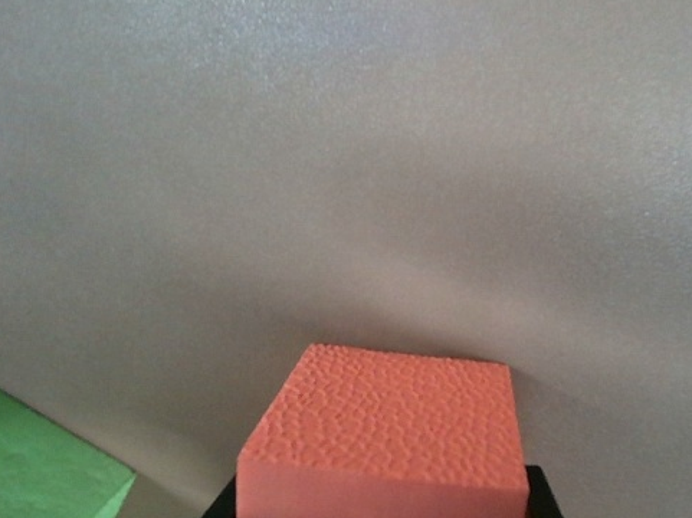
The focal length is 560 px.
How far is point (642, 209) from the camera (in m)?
0.150
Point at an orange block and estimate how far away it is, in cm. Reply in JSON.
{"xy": [383, 488], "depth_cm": 11.6}
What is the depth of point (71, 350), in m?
0.177
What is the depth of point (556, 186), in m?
0.150
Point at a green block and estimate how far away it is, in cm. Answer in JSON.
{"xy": [41, 488], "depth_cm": 16.5}
